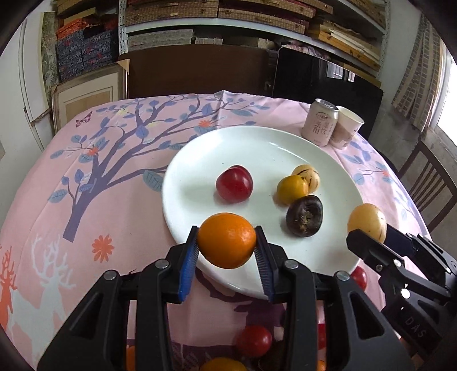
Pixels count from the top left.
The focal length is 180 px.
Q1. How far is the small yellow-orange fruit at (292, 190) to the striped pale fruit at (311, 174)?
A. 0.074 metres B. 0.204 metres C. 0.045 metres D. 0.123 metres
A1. C. 0.045 metres

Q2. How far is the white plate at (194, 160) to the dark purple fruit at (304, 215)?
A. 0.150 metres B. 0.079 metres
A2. A. 0.150 metres

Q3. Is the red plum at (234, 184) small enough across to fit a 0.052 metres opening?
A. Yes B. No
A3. A. Yes

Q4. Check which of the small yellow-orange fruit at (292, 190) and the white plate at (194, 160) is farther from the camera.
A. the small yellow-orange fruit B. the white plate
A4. B. the white plate

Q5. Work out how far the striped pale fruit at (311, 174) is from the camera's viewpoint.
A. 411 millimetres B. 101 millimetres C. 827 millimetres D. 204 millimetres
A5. D. 204 millimetres

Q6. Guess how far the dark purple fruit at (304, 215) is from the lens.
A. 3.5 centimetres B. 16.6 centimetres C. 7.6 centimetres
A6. B. 16.6 centimetres

